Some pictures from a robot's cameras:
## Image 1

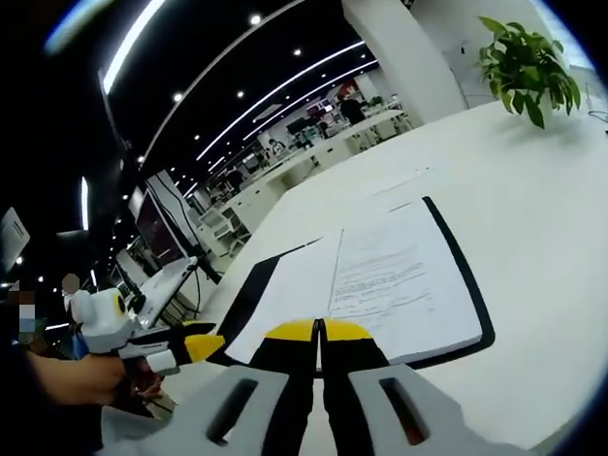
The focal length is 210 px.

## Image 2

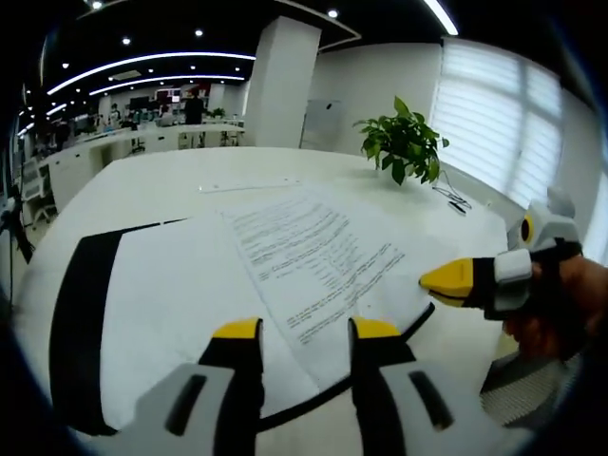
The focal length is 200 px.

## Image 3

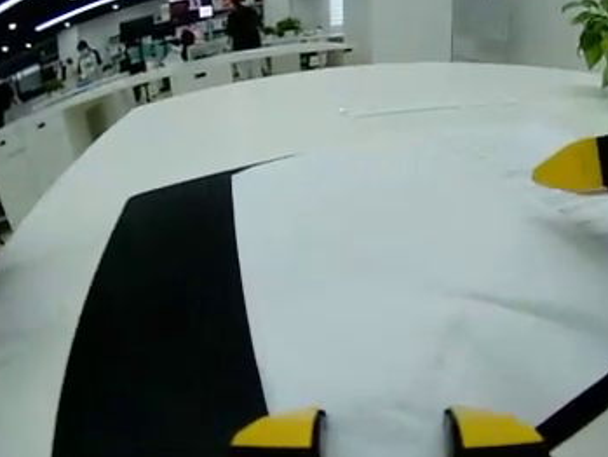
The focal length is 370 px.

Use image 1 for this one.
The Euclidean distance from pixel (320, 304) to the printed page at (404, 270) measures 131 mm.
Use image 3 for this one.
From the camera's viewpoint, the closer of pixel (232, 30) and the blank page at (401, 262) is the blank page at (401, 262).
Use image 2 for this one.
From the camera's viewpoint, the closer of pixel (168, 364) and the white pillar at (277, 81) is pixel (168, 364).
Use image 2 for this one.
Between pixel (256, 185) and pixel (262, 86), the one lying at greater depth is pixel (262, 86).
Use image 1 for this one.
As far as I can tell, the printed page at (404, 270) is 246 mm from the camera.
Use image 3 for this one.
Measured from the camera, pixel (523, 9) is 2270 mm away.
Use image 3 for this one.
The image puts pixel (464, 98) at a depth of 534 mm.
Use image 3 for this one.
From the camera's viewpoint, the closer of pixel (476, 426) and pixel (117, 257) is pixel (476, 426).
